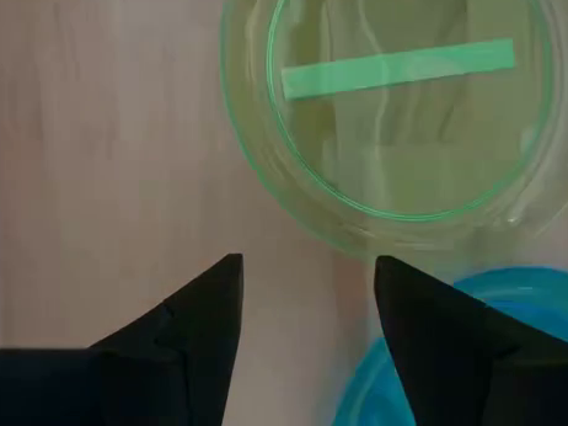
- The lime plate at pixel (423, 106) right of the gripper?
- Yes
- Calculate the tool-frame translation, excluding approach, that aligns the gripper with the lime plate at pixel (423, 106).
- 4.7 cm right; 3.9 cm up
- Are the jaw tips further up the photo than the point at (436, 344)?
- Yes
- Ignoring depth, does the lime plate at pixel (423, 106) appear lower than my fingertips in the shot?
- No
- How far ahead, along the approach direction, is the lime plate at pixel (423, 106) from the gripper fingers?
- ~6.7 cm
